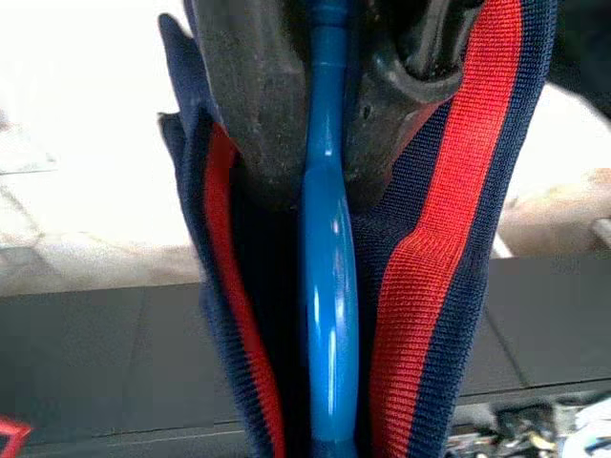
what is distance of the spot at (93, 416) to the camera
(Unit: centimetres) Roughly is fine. 65
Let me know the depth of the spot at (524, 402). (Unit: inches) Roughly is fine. 28
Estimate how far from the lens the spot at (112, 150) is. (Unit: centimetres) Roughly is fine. 89
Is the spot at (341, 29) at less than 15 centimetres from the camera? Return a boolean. True
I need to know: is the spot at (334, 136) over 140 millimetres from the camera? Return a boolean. False
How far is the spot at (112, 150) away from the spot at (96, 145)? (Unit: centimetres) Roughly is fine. 3
